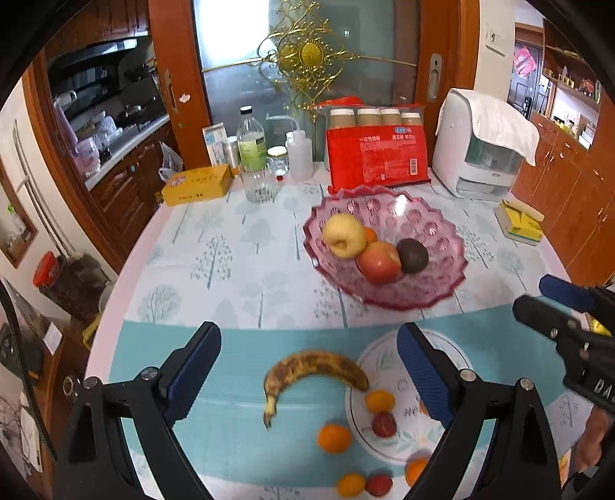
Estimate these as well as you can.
<question>From the yellow apple at pixel (x=343, y=235) to the dark avocado at pixel (x=412, y=255): what is the 3D move in camera-relative left/right, up/down and forward/back? In inches, please. A rough figure will do.</question>
<answer>right by 5 in, down by 1 in, forward by 0 in</answer>
<question>If the fingers spread to 7 in, is the yellow apple at pixel (x=343, y=235) narrow enough for them? Reply YES or NO.</question>
<answer>YES</answer>
<question>In the image, should the dark avocado move up or down to reach the spotted banana?</question>
<answer>down</answer>
<question>From the camera's view, to reach the dark avocado, which way must the spotted banana travel horizontally?</question>
<answer>right</answer>
<question>with the red apple at pixel (x=378, y=261) as reference, is the spotted banana up or down in the image</question>
<answer>down</answer>
